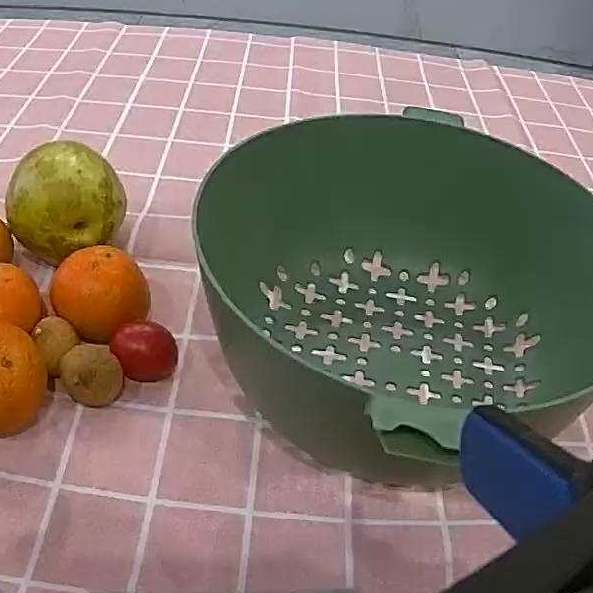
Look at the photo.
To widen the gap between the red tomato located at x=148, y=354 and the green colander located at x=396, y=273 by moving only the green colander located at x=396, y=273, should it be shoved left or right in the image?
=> right
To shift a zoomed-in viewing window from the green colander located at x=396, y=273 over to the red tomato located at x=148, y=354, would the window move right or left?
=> left
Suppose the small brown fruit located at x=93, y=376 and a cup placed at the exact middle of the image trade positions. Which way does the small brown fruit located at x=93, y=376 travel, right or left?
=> right
